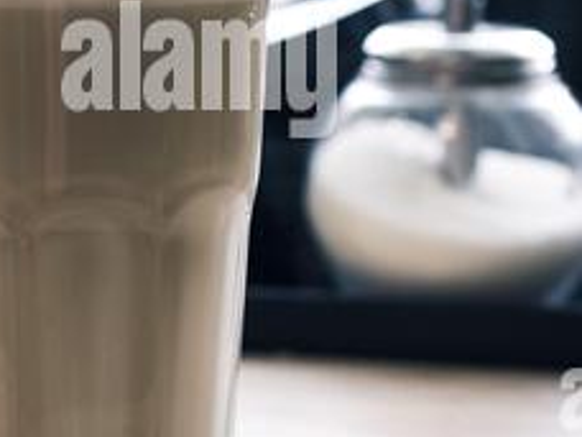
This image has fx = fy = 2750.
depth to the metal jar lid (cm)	89.0
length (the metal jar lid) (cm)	6.1
